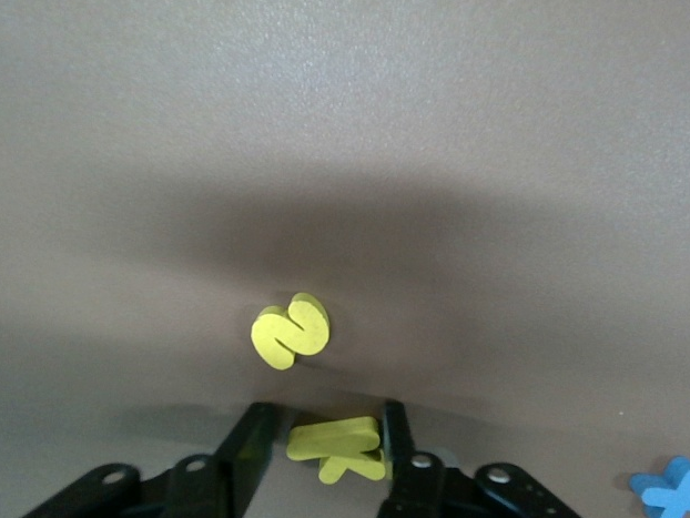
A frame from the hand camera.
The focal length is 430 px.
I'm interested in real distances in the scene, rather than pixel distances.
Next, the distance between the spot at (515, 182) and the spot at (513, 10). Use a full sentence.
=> Measured point to point, the spot at (515, 182) and the spot at (513, 10) are 4.8 centimetres apart.
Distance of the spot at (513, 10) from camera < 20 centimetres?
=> yes
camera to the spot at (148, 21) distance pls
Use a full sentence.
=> The depth of the spot at (148, 21) is 11.9 centimetres.
